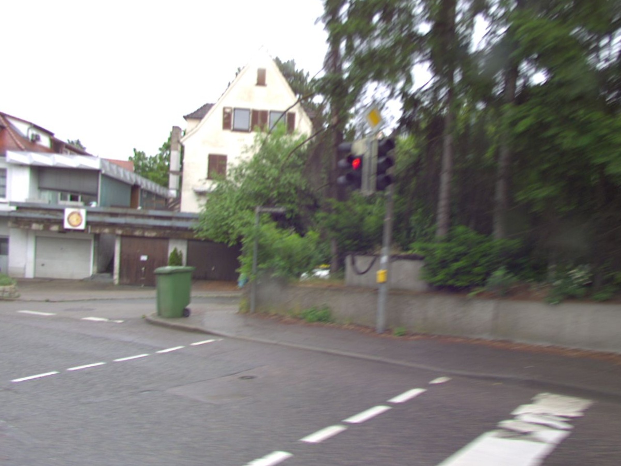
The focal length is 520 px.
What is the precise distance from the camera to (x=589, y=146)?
21.5 feet

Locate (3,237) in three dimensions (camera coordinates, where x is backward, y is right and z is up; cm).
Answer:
(-2864, -1683, -26)

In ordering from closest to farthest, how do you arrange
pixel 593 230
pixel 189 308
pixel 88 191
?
1. pixel 593 230
2. pixel 189 308
3. pixel 88 191

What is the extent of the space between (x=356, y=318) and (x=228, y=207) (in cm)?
1547

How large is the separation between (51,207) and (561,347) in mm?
29598

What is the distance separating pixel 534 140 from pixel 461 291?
8.55ft

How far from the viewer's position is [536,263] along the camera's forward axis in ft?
29.4

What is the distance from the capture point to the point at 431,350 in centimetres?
813

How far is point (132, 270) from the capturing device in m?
27.8

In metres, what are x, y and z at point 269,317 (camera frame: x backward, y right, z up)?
(-11.10, -0.88, -1.80)

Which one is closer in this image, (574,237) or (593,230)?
(593,230)

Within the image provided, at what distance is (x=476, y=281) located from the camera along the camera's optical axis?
345 inches

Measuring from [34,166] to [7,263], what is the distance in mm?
5404

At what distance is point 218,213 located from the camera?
23.2m

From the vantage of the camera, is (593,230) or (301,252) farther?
(301,252)

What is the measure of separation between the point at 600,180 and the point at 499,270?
6.41 ft

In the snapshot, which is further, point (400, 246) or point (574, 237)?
point (400, 246)

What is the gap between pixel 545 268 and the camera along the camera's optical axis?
9.08 m

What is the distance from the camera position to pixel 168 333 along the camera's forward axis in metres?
9.98

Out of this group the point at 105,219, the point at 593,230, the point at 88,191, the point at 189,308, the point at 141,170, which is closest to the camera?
the point at 593,230

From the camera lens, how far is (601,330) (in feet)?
22.6

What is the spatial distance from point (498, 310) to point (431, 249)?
276cm

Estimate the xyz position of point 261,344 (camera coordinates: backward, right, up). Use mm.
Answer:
(-8777, -827, -1873)
